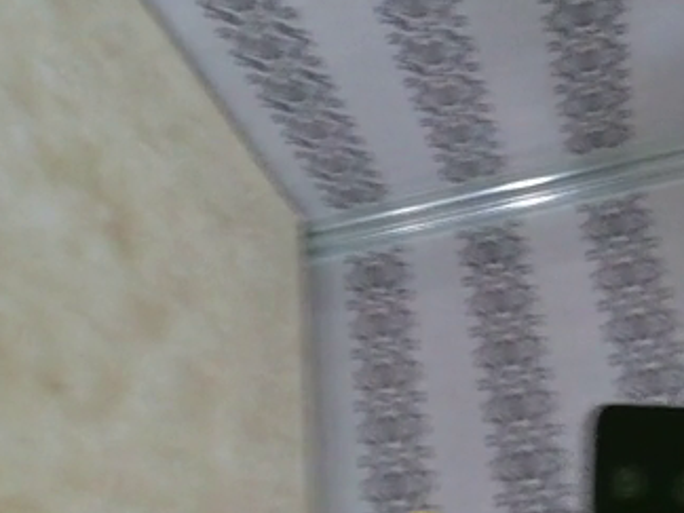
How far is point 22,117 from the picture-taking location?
479mm

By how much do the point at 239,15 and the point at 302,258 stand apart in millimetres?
297

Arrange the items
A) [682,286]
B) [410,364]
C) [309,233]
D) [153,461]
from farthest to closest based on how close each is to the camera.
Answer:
[309,233] > [410,364] > [682,286] > [153,461]

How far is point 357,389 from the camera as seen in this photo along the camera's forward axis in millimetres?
887

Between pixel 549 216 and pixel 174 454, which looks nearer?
pixel 174 454

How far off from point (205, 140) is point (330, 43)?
0.138 meters

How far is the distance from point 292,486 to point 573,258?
38.0 centimetres

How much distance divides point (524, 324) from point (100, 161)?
0.482 meters

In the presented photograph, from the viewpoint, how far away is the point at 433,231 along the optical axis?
0.946 metres

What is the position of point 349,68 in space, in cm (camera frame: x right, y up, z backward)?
(0.8, 17.0, -76.5)

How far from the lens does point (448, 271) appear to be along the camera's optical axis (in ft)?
3.010

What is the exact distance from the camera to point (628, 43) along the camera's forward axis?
75.6cm

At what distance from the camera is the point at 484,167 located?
0.902m

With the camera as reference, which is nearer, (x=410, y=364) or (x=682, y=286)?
(x=682, y=286)

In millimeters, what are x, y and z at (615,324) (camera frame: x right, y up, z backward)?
(278, -69, -825)

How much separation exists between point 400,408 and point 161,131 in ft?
1.265

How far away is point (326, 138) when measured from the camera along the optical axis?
84.6 cm

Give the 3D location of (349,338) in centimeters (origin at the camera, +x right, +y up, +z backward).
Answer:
(0.9, -9.1, -91.9)

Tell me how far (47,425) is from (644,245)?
637 millimetres

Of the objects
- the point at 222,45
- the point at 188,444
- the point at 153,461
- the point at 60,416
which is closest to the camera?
the point at 60,416

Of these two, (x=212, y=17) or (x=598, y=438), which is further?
(x=212, y=17)

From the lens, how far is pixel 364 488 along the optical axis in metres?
0.831

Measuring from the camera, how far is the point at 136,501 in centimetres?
49.5
